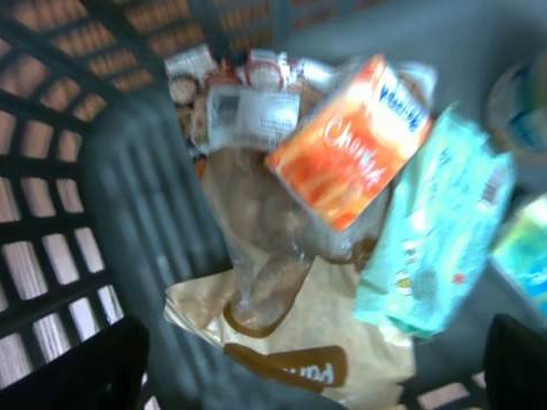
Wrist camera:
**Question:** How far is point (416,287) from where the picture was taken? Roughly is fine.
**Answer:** 20 cm

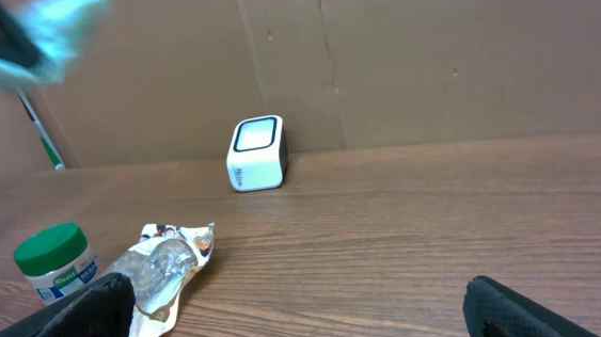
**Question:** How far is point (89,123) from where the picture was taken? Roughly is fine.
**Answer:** 87 cm

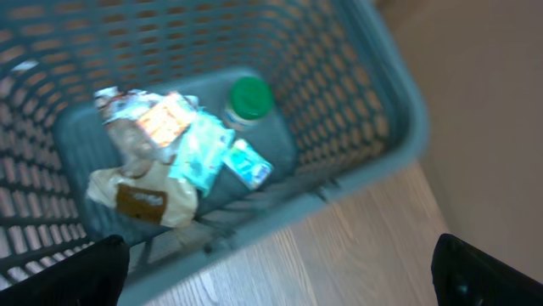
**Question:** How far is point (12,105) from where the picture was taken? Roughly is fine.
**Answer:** 30 cm

